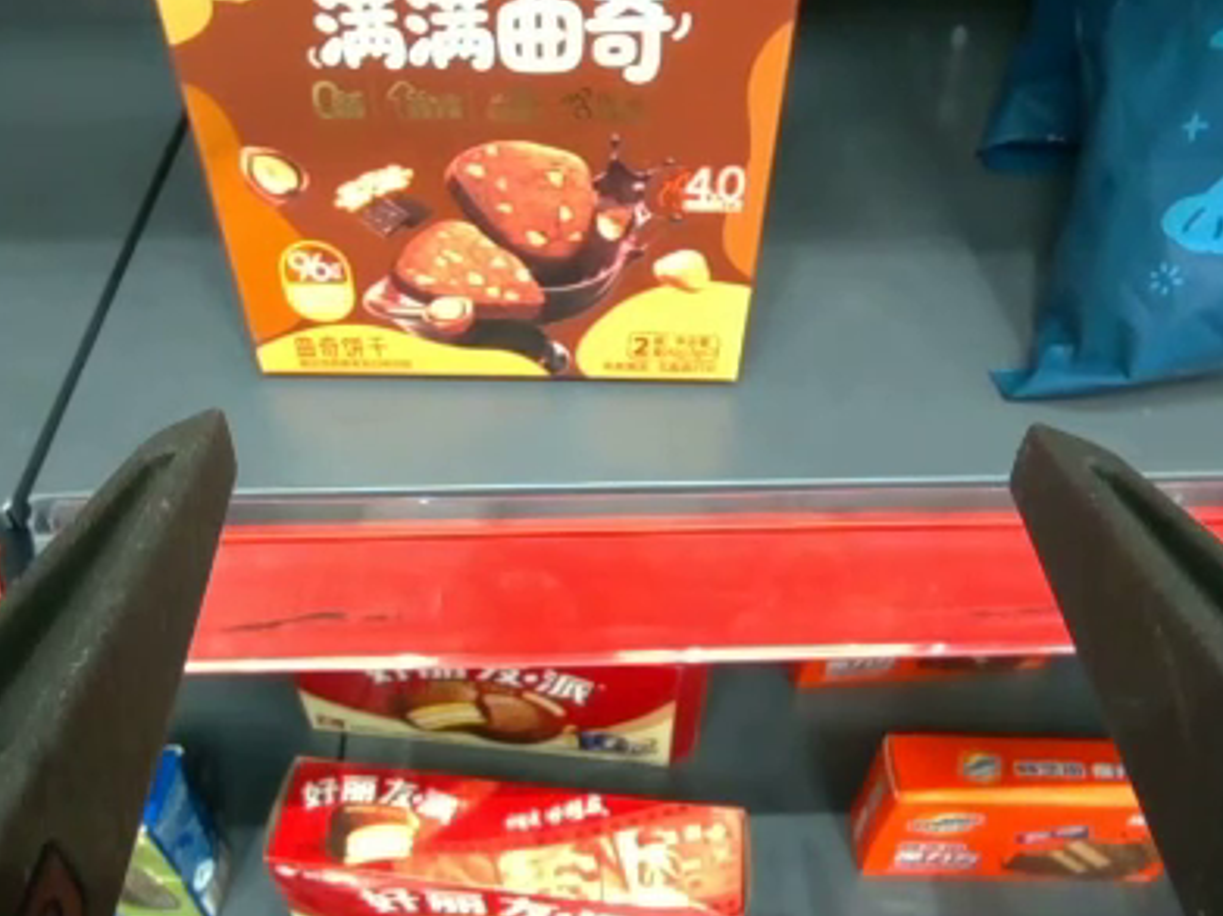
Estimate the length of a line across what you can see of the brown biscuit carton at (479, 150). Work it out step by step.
Real size ≈ 13.3 cm
Endpoints: (198, 150), (774, 150)
Apparent size = 774 − 198 = 576 px
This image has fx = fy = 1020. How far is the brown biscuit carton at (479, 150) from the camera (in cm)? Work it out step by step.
Depth = focal length × real size ÷ apparent size = 1020 × 13.3 ÷ 576 = 23.6 cm
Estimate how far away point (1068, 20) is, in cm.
34.0
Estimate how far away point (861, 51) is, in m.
0.42
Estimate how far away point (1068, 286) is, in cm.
28.0
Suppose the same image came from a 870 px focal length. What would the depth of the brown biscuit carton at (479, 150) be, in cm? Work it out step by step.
Depth = focal length × real size ÷ apparent size = 870 × 13.3 ÷ 576 = 20.1 cm
